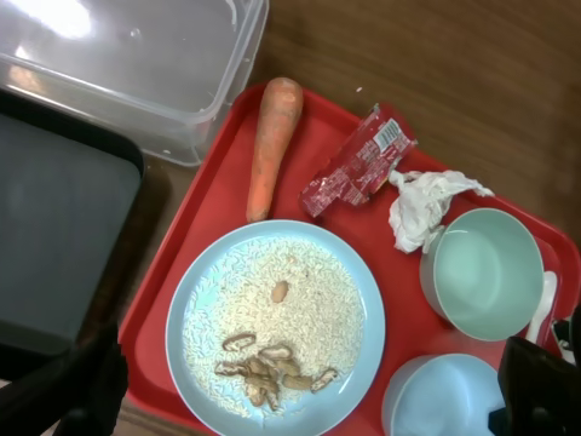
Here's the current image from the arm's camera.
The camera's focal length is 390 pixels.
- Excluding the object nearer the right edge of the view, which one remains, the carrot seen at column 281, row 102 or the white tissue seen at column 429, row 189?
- the carrot
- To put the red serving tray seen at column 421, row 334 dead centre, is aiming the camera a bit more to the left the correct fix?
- no
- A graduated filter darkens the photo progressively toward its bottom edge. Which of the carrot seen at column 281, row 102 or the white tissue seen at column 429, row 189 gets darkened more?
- the white tissue
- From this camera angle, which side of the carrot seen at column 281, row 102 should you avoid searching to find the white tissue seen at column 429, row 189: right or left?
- left
